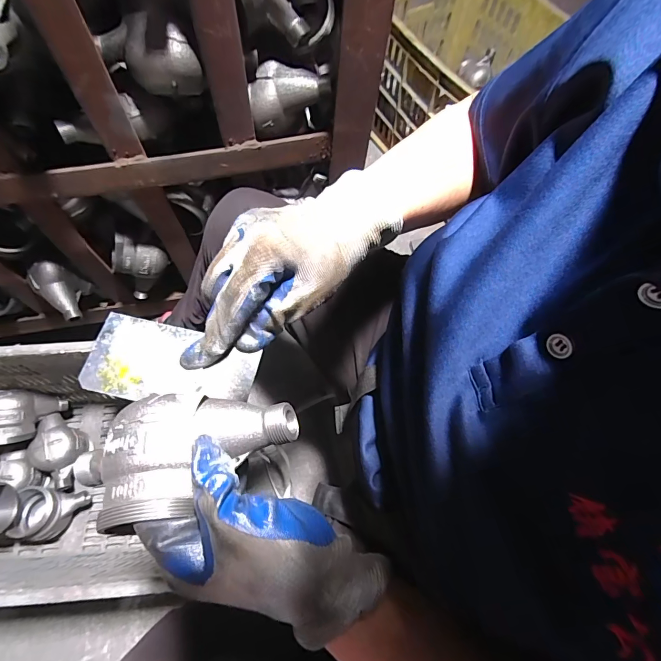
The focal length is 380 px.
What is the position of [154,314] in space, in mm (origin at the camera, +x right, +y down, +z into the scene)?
(-357, -31, 757)

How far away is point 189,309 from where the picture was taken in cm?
66.2

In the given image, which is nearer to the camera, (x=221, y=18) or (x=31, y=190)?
(x=221, y=18)

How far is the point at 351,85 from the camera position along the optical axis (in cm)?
42.3

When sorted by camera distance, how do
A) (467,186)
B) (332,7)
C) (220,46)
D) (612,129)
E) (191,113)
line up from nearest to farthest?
(612,129) < (467,186) < (220,46) < (332,7) < (191,113)

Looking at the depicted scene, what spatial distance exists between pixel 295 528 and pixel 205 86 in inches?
17.09

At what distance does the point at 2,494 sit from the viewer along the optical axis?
59.0 centimetres

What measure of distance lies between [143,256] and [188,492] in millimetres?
491

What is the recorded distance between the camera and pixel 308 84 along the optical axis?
434 mm

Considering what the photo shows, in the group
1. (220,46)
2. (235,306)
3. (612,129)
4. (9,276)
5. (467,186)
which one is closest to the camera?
(612,129)

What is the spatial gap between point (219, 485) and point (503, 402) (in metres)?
0.152

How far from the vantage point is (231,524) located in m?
0.184

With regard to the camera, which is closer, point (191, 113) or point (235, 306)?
point (235, 306)

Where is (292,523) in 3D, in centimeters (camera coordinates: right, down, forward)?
(-2.1, 10.4, 19.9)

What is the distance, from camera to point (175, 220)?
55.1 cm

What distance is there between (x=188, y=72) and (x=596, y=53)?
347 mm

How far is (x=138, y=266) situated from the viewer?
1.982 ft

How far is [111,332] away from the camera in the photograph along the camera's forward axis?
0.550 metres

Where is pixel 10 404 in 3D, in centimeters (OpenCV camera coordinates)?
(-53.0, 12.4, 60.9)

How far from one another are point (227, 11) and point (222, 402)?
13.54 inches

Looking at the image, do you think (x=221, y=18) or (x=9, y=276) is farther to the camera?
(x=9, y=276)

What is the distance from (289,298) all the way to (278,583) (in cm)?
15.8

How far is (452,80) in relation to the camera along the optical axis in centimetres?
79.6
